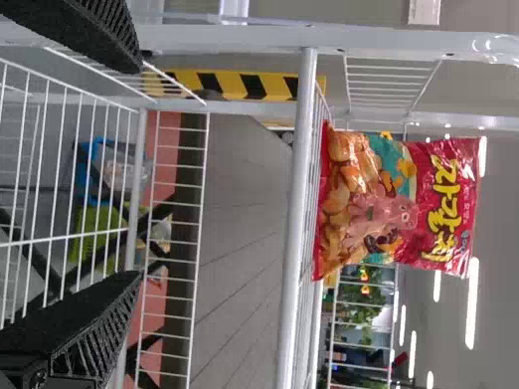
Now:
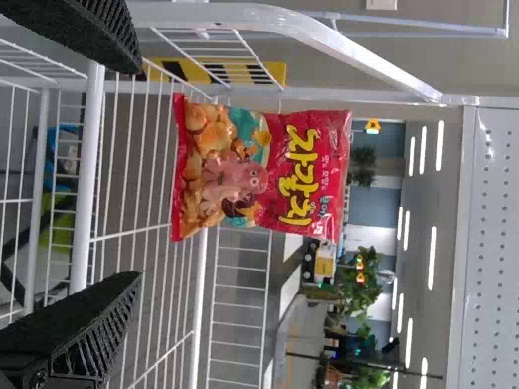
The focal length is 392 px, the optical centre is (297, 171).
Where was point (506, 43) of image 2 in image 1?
out of view
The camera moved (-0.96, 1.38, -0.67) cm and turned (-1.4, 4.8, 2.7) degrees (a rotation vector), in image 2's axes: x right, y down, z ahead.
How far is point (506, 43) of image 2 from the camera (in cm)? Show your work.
Same point in image 1: out of view, so can't triangulate
Depth ≈ 145.7 cm
